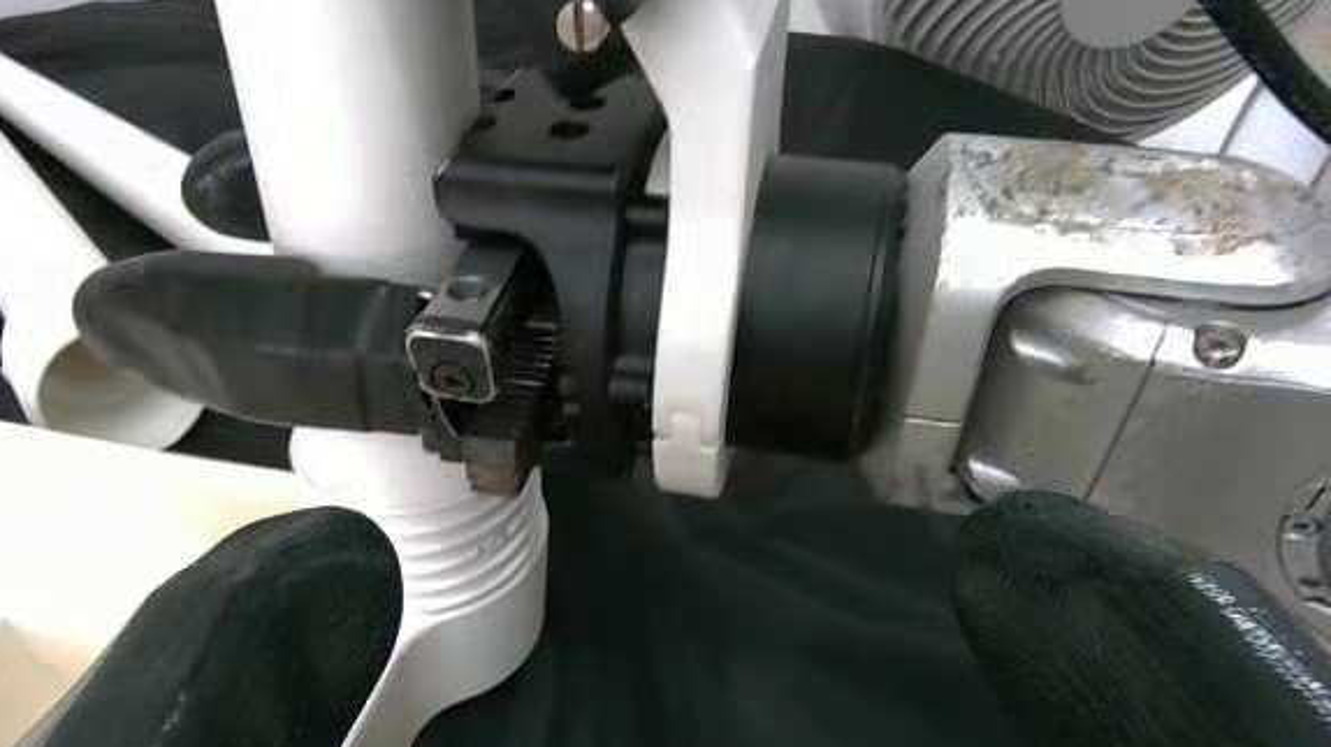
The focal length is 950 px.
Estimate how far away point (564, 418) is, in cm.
14.7
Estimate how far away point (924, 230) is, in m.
0.126
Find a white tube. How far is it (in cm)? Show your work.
Pixel: (133, 165)
Edge pixels: (92, 182), (134, 126)
Span in the image = √((134 - 92)² + (182 - 126)²) = 70 px
True span ≈ 3.1 cm
Distance from the camera = focal length × true span / span in the image = 950 × 3.1 / 70 = 42.1 cm
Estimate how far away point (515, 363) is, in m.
0.142
